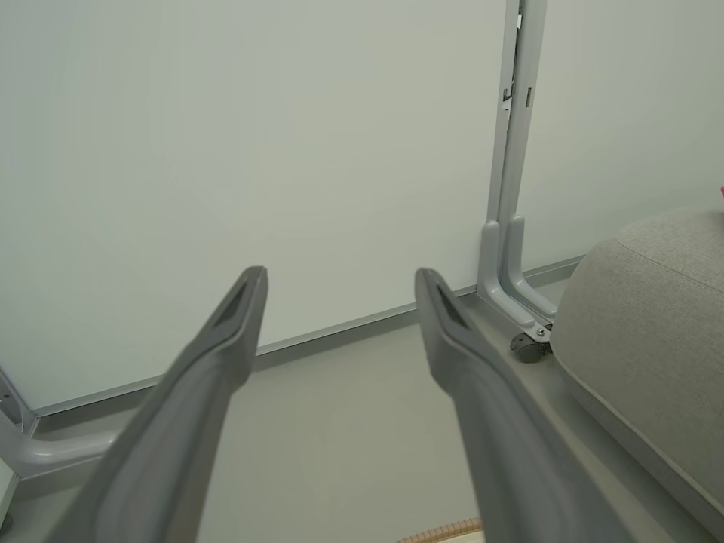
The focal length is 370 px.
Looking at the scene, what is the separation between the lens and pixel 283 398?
0.709 meters

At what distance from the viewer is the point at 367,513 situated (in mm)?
535

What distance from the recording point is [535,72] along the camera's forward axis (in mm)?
683

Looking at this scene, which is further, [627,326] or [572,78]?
[572,78]

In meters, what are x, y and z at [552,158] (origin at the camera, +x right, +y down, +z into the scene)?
(0.395, -0.235, 0.792)

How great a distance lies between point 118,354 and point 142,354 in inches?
1.59

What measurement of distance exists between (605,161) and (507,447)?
983 millimetres

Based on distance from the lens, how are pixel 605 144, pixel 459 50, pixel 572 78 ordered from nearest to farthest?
1. pixel 459 50
2. pixel 572 78
3. pixel 605 144

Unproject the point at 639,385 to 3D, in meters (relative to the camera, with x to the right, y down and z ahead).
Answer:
(0.348, 0.144, 0.488)

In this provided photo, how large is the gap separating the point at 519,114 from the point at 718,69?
0.573m

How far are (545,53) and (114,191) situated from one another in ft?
2.504

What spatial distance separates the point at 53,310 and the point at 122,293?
0.105 metres

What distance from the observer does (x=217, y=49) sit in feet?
1.551

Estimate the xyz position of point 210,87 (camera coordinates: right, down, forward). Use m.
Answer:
(-0.211, -0.258, 0.489)

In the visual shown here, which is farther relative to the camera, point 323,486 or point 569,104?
point 569,104

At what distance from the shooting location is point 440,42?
59.2 centimetres

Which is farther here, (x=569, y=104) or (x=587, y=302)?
(x=569, y=104)

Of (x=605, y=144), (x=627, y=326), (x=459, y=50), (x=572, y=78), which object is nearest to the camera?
(x=627, y=326)

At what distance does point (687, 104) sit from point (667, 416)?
796mm

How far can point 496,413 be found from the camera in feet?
0.228

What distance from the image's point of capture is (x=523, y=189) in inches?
31.49

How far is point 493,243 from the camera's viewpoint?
0.818 meters

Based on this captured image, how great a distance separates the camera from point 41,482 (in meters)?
0.559
